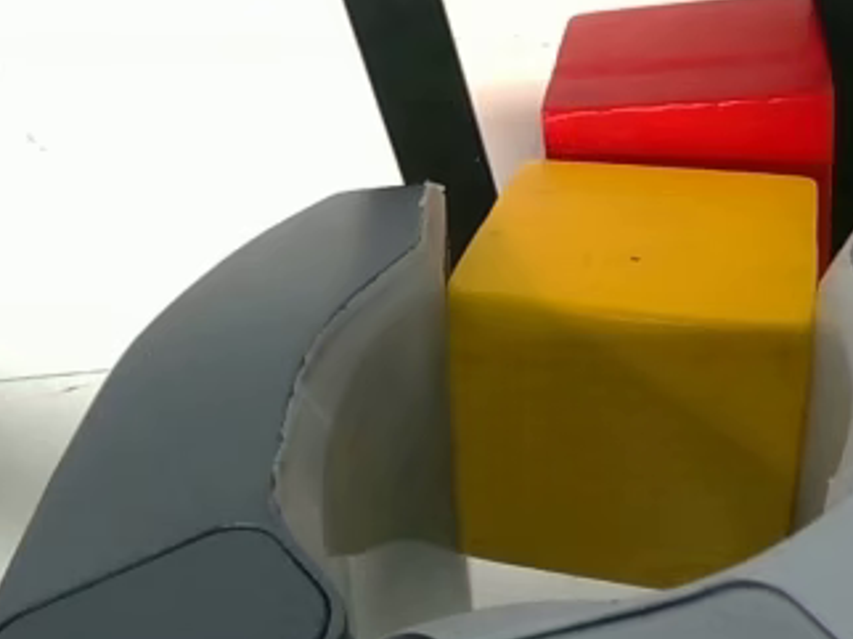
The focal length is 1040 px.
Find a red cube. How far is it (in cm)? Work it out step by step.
Position in the image: (698, 102)
Endpoints: (544, 125), (833, 125)
Span in pixels = 833 − 544 = 289 px
True span ≈ 3.9 cm
Distance from the camera = focal length × true span ÷ span in pixels = 1040 × 3.9 ÷ 289 = 14.0 cm
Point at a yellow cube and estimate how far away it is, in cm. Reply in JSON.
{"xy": [639, 364], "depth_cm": 11.3}
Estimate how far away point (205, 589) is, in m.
0.072
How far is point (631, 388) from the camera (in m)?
0.114
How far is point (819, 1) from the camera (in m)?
0.170
